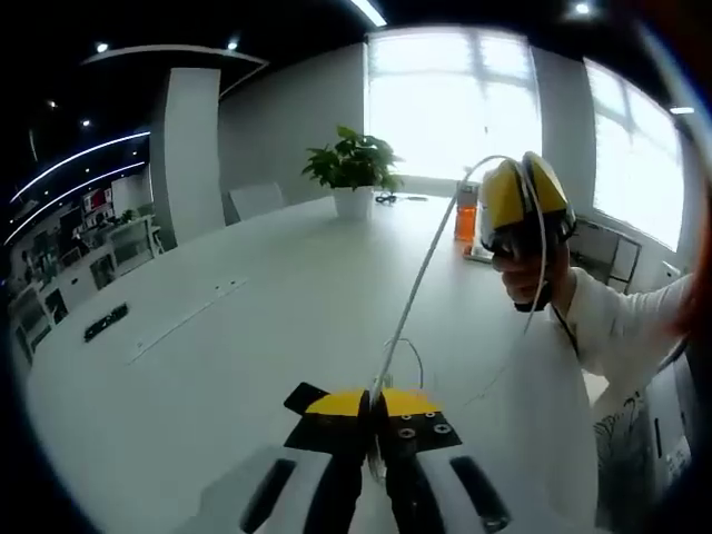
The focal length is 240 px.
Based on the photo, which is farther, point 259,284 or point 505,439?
point 259,284

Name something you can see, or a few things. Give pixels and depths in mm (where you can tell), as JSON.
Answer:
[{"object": "potted plant", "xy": [354, 174], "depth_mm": 711}, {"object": "orange bottle", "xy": [464, 218], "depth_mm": 584}, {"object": "thin white earphone cable", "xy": [419, 277]}, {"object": "white table", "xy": [256, 322], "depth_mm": 303}]

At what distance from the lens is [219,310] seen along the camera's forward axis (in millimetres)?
323

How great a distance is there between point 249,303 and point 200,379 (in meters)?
0.167

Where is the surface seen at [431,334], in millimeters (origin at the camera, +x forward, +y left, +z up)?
(280, -79, -67)

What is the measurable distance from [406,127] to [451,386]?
2267 mm

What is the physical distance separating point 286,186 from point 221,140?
1.413 metres

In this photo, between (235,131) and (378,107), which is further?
(235,131)

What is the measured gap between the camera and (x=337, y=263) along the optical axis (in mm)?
483

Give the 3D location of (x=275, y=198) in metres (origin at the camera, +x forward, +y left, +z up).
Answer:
(1.342, 0.585, 0.521)

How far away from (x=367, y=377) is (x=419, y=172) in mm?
2144

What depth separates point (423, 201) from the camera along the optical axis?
4.145 ft

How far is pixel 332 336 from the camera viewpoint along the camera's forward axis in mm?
280

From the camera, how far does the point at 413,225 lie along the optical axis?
0.770 meters

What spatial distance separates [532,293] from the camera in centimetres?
19.5

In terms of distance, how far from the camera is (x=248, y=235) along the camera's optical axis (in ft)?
2.363

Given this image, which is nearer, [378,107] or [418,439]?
[418,439]

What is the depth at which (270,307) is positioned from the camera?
0.337m
